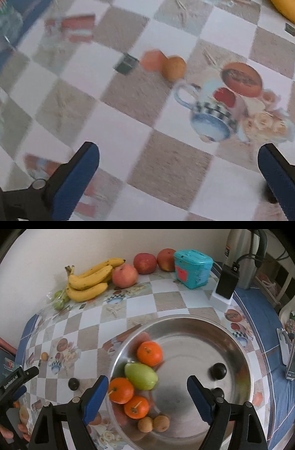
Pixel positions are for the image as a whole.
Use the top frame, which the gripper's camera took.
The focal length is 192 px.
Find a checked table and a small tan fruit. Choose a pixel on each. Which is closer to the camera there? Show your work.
Checked table: pixel (174, 18), depth ≈ 24.3 cm
Small tan fruit: pixel (174, 68), depth ≈ 19.3 cm
Comparison: 19.3 < 24.3
Closer: small tan fruit
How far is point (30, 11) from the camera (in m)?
0.250
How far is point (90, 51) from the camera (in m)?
0.220
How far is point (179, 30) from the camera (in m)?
0.237
